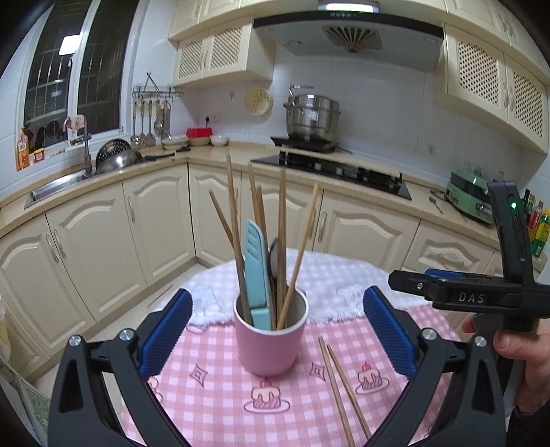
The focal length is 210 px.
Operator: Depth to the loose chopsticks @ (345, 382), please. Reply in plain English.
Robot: 8.7 inches, roughly.
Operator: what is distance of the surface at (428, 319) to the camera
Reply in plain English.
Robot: Maybe 12.3 inches.
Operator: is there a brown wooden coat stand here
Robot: Nope.
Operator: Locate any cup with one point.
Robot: (270, 337)
